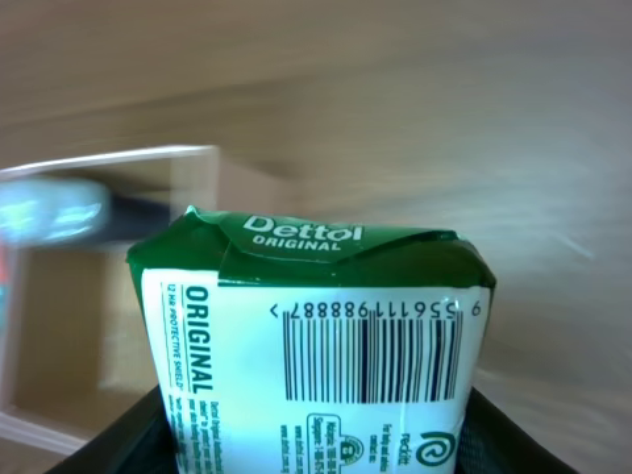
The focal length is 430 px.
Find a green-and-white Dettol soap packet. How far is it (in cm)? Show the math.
Pixel: (317, 317)
Opposite edges: (150, 341), (481, 341)
Span in pixels = 481 − 150 = 331 px
Real span ≈ 5.0 cm
Distance = focal length × real span ÷ span in pixels = 430 × 5.0 ÷ 331 = 6.5 cm
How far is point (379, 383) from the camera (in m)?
0.064
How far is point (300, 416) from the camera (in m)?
0.067
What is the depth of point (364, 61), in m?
0.313
